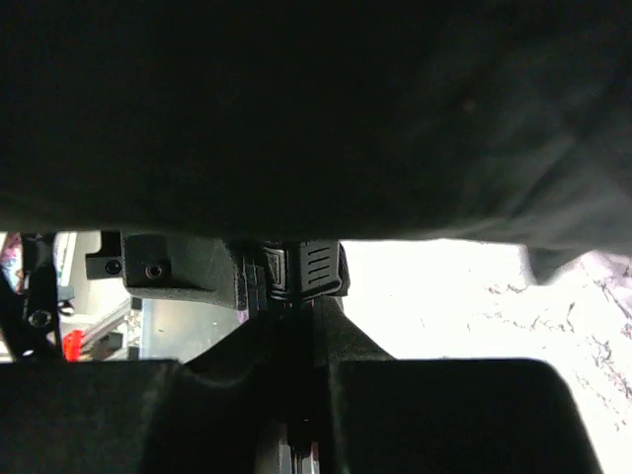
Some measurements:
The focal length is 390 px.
Camera-to-spot at pixel 309,342 range? Reply in plain English. It's 3.5 inches away.
Depth of the spot at pixel 263,328 from the viewer? Reply in plain English. Looks like 3.7 inches.
Report the depth value at the dark ribbed collar at 311,267. Reply in plain English. 4.2 inches, roughly.
How far away from the viewer does the spot at pixel 535,324 sit? Reply in plain English. 14.3 inches from the camera.
Of the spot at pixel 307,256 and the spot at pixel 352,301, which is a longer way from the camera? Reply in plain English. The spot at pixel 352,301, I'd say.
